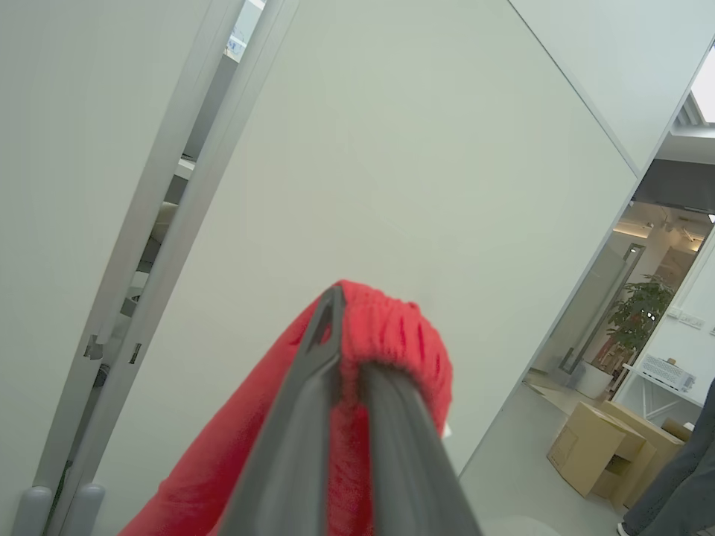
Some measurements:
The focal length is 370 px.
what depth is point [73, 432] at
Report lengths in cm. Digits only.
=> 47.2
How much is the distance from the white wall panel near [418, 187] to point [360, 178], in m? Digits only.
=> 0.111
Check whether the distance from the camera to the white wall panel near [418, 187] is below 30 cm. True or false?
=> false
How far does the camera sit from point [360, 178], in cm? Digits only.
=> 57.9
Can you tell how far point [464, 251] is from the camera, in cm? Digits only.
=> 72.5
